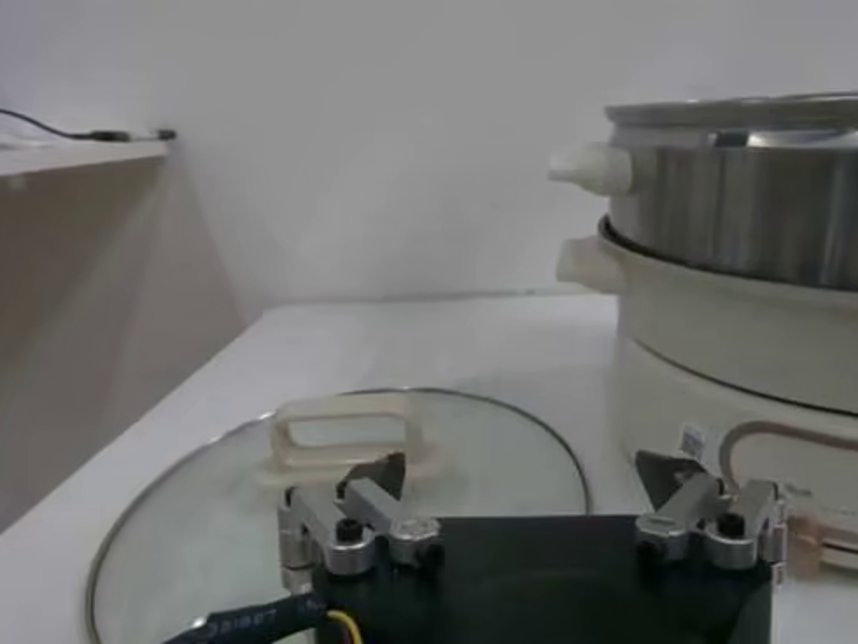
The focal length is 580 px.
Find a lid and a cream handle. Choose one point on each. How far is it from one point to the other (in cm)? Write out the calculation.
Lid: at (184, 562), depth ≈ 31.5 cm
Cream handle: at (359, 405), depth ≈ 32.8 cm
Offset in the image plane ≈ 12.7 cm
Depth offset = 32.8 − 31.5 = 1.3 cm
Distance = √(offset in the image plane² + depth offset²) = √(12.7² + 1.3²) = 12.8 cm
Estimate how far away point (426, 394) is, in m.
0.48
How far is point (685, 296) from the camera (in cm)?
28.2
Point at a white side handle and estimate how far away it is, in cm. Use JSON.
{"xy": [589, 266], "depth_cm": 34.8}
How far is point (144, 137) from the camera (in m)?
0.65
